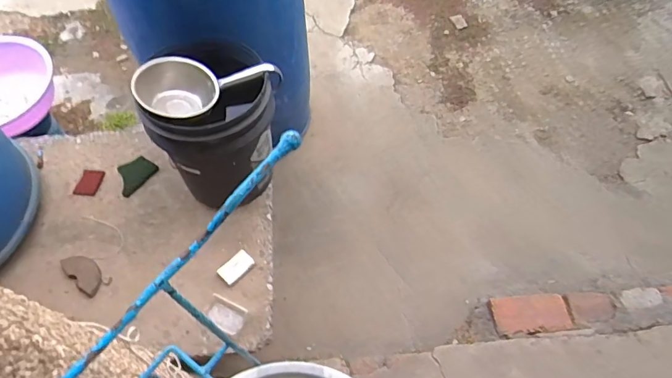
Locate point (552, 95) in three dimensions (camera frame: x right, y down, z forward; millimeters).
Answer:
(896, -387, 1842)

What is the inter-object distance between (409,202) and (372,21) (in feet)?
3.076

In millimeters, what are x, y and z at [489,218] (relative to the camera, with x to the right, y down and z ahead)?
(536, 105, 1554)

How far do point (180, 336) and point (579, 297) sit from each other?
1175 millimetres

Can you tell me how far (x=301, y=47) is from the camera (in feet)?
4.653

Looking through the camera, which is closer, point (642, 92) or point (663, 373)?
point (663, 373)

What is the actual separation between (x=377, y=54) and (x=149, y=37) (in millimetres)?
1085

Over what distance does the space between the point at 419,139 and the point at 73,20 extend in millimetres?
1718

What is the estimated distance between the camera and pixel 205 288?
112.3 centimetres

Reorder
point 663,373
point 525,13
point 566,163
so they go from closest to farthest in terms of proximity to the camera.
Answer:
point 663,373
point 566,163
point 525,13

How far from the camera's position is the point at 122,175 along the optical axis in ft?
4.241

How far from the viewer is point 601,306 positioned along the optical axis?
1.362 meters

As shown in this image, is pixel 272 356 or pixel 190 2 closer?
pixel 190 2

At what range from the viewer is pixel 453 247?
150.2cm

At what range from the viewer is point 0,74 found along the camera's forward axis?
1.426 metres

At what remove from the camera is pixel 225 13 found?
114.8 cm

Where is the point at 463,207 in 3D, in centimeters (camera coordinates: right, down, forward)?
(45.0, 6.4, 157.0)

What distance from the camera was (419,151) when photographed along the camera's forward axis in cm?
170.9

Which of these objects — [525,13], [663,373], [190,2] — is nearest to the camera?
[190,2]

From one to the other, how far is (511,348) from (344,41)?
4.654ft

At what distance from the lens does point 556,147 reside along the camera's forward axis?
174.3 cm

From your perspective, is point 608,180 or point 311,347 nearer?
point 311,347

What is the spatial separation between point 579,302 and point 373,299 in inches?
25.09
